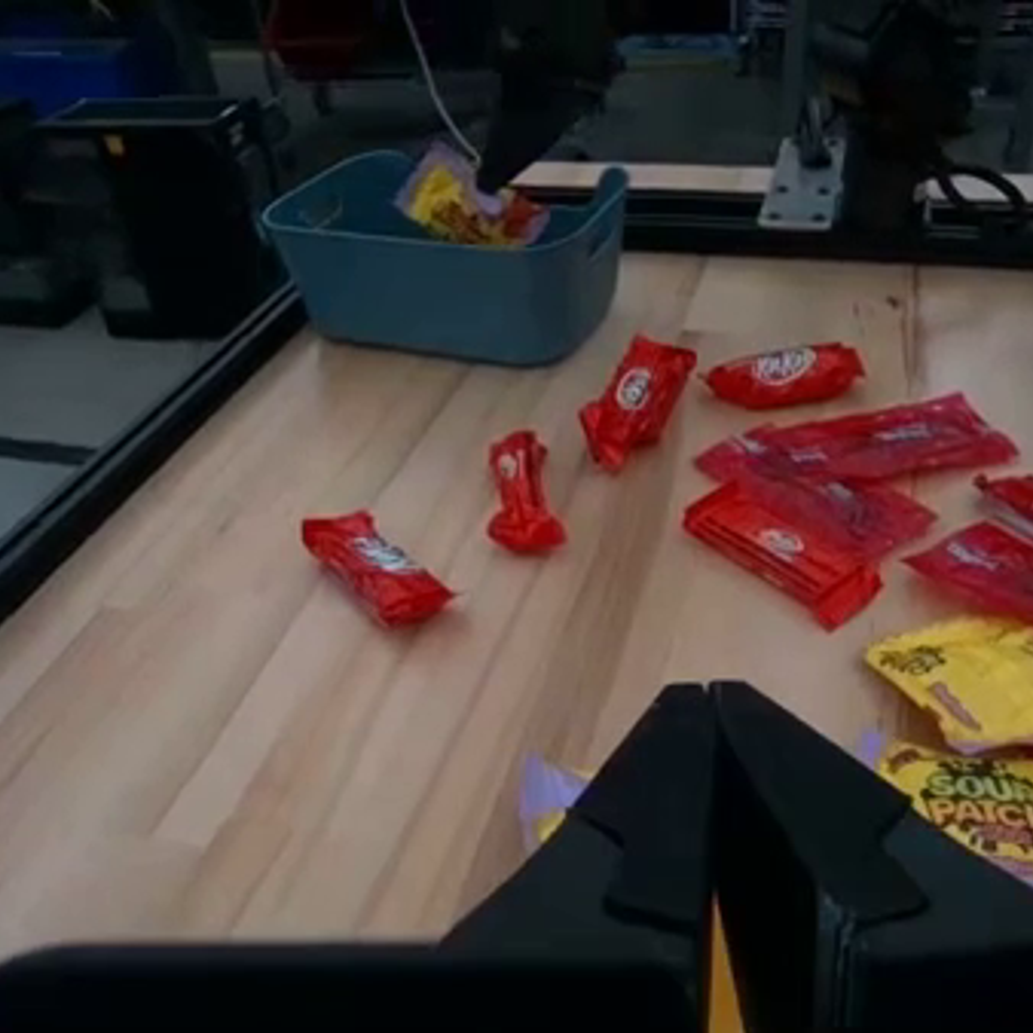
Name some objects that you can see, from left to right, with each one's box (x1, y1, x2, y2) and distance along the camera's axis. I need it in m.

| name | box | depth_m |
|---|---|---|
| blue plastic basket | [263, 153, 627, 367] | 0.568 |
| red candy wrapper | [303, 510, 455, 627] | 0.417 |
| red candy wrapper | [486, 431, 565, 553] | 0.448 |
| red candy wrapper | [578, 336, 697, 474] | 0.516 |
| red candy wrapper | [685, 483, 880, 630] | 0.414 |
| red candy wrapper | [697, 394, 1018, 480] | 0.498 |
| red candy wrapper | [706, 342, 865, 410] | 0.527 |
| red candy wrapper | [737, 471, 935, 562] | 0.446 |

